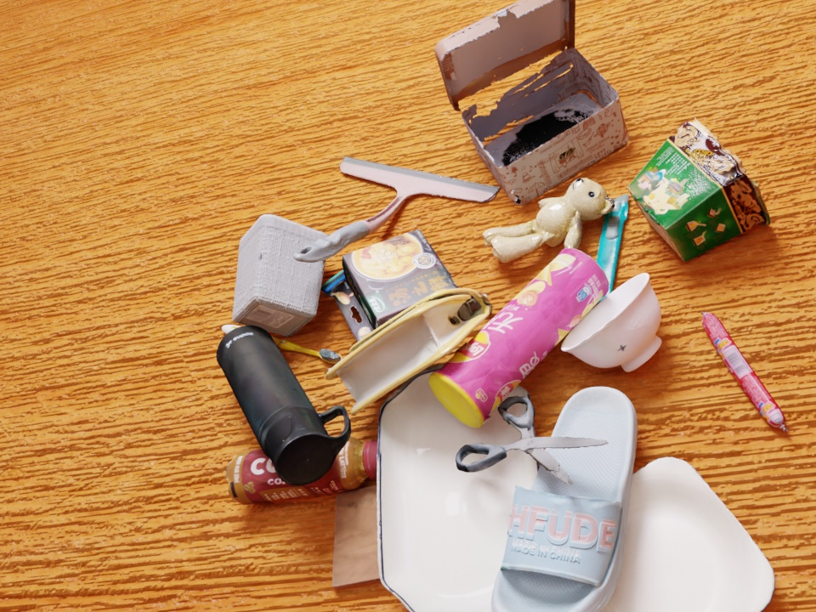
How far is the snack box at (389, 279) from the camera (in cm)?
92.1
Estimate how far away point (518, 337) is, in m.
0.777
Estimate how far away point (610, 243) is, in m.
0.897
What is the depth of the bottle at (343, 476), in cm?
83.4
